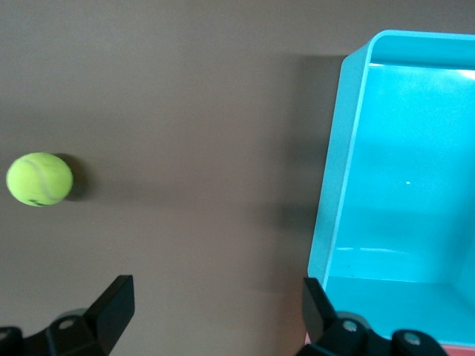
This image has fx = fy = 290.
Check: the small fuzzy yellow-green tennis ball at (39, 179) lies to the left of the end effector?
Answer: yep
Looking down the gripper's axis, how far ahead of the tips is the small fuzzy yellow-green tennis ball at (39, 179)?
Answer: 0.173 m
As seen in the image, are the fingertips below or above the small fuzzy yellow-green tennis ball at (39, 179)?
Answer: below
